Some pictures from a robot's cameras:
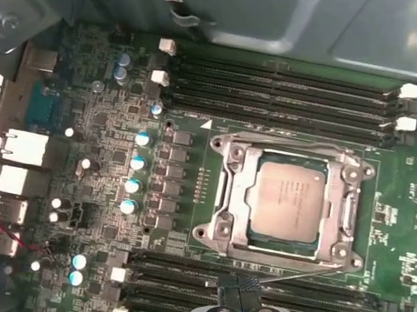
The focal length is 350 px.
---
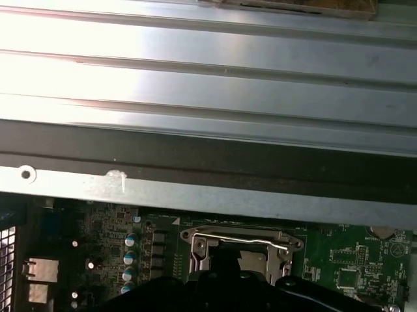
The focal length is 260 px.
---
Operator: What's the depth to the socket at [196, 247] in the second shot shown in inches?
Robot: 8.4 in
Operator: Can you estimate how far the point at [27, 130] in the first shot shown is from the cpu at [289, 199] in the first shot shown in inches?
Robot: 6.5 in
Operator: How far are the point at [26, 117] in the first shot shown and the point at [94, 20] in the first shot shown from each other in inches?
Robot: 3.0 in
